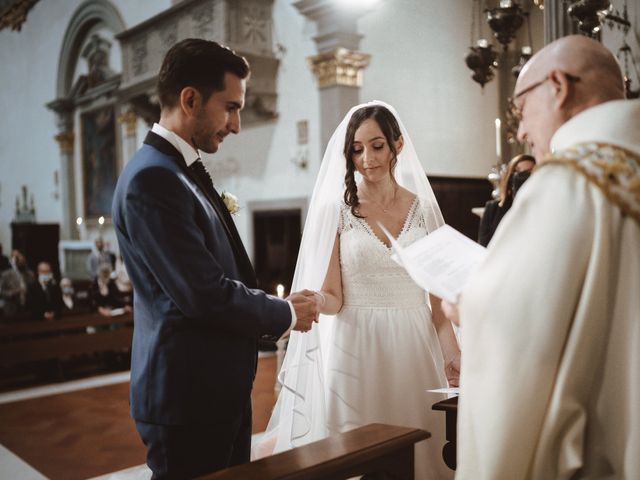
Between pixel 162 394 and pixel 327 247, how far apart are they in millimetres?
1141

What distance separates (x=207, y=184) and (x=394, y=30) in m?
6.52

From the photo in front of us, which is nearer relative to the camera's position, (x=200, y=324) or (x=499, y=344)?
(x=499, y=344)

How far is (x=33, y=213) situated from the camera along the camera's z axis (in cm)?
1542

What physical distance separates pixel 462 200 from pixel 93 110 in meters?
8.28

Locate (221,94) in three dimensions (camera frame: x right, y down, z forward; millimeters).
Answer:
(-305, -450, 1916)

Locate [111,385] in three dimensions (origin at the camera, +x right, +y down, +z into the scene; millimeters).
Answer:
(-2085, 1455, 6195)

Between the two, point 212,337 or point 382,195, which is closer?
point 212,337

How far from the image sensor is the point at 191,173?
6.15 feet

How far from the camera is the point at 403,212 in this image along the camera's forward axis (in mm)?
2738

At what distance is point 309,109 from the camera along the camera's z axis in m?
7.88

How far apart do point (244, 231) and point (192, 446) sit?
730cm

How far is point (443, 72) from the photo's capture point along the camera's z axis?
824 cm

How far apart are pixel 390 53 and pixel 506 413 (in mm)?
7202

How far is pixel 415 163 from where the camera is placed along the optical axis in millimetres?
2941

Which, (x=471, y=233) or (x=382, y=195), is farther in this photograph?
(x=471, y=233)

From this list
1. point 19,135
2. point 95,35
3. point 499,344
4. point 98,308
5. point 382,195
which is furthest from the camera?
point 19,135

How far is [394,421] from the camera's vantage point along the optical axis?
256 cm

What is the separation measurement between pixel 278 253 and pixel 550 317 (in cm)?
738

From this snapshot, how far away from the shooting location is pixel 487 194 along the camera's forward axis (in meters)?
8.77

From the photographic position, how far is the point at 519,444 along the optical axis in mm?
1221

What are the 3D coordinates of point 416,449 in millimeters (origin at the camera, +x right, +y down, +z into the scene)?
(392, 852, 2520)

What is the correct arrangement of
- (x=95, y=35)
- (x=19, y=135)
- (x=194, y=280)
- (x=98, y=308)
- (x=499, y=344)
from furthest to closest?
(x=19, y=135), (x=95, y=35), (x=98, y=308), (x=194, y=280), (x=499, y=344)
